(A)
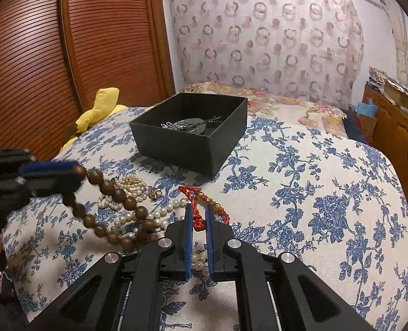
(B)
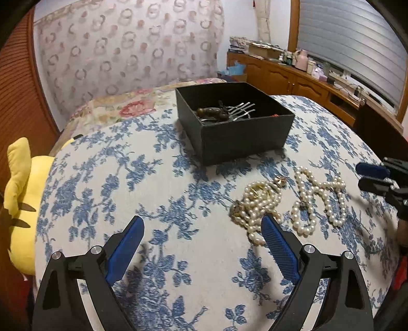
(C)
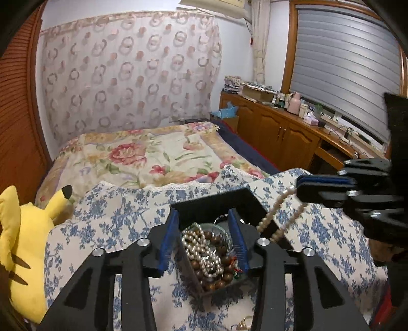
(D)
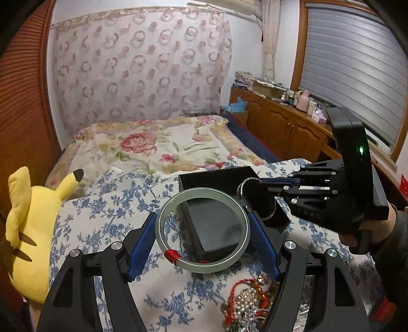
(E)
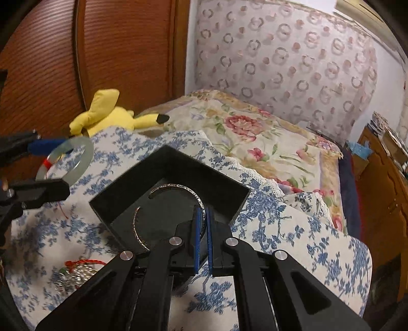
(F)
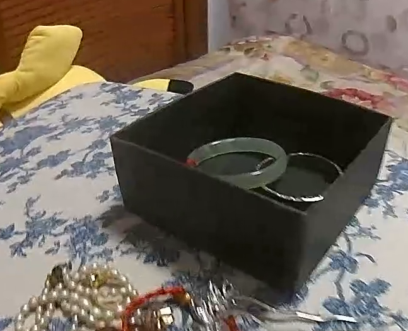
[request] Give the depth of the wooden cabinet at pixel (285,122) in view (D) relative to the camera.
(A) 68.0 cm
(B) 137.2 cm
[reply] (B) 137.2 cm
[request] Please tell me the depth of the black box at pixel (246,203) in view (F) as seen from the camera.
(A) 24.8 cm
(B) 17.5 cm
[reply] (B) 17.5 cm
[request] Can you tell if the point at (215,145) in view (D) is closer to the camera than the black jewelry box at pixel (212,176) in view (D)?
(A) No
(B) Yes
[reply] (A) No
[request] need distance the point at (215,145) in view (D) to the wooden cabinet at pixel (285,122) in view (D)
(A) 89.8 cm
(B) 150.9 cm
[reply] (A) 89.8 cm
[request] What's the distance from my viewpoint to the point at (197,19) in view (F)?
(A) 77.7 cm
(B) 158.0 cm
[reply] (B) 158.0 cm
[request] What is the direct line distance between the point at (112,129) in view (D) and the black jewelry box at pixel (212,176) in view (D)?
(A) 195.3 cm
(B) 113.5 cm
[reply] (B) 113.5 cm
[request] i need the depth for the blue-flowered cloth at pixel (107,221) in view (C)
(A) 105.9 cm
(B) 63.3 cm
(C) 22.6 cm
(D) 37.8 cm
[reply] (C) 22.6 cm
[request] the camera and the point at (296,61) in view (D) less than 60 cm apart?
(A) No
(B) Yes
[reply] (A) No
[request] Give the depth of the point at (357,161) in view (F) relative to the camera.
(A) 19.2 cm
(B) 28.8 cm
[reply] (A) 19.2 cm
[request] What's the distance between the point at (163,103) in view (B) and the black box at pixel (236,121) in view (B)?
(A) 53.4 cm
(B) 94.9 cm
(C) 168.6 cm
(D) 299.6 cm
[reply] (B) 94.9 cm
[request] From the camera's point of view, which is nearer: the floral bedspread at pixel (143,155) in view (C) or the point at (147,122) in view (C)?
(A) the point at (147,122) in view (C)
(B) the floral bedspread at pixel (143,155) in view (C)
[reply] (B) the floral bedspread at pixel (143,155) in view (C)
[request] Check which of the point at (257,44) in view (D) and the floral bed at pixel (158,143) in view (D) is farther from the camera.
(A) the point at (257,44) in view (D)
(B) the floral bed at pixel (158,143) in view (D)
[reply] (A) the point at (257,44) in view (D)
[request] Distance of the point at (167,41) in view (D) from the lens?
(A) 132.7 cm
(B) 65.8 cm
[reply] (A) 132.7 cm
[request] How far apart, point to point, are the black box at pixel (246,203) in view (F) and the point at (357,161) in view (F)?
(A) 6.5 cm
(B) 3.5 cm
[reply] (A) 6.5 cm
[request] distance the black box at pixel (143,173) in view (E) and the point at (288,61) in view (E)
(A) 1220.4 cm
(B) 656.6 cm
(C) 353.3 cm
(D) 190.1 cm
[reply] (D) 190.1 cm
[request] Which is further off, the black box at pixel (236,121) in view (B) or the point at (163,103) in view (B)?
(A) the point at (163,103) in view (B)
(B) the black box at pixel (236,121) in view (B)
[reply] (A) the point at (163,103) in view (B)
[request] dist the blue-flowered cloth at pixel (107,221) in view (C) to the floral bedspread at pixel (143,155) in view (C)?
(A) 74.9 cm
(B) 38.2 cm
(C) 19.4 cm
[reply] (A) 74.9 cm
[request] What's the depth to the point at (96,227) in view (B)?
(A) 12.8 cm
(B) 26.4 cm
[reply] (A) 12.8 cm
